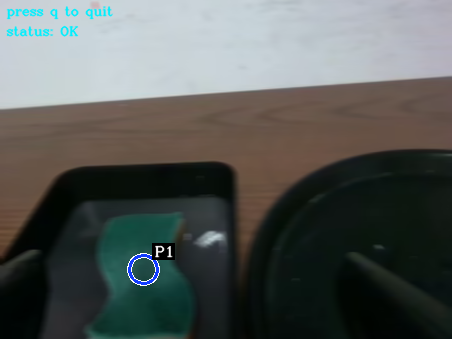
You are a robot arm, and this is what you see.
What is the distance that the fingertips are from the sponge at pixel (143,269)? 0.18 meters
